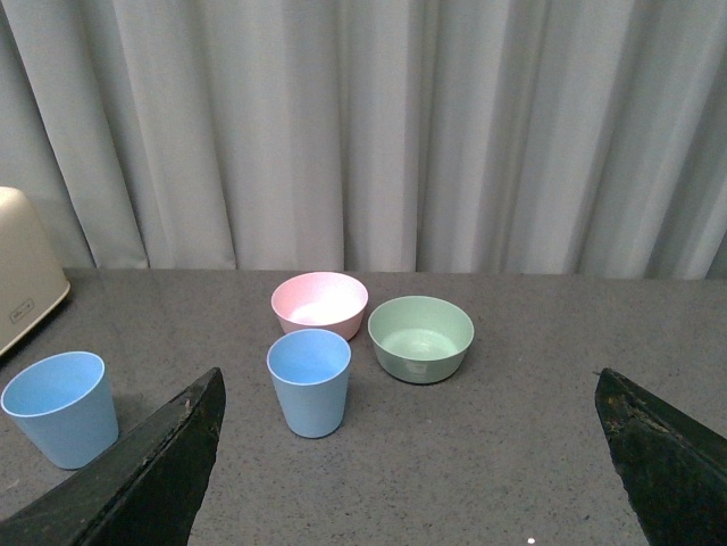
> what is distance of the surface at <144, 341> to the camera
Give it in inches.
Approx. 22.1 inches
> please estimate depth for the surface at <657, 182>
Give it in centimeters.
Approx. 63.3 centimeters
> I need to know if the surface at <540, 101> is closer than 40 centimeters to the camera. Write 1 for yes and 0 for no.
0
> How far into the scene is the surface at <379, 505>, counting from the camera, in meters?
Approx. 0.372 meters
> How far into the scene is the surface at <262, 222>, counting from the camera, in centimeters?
Approx. 68.5 centimeters
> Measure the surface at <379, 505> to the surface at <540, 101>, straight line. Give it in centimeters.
Approx. 55.0 centimeters
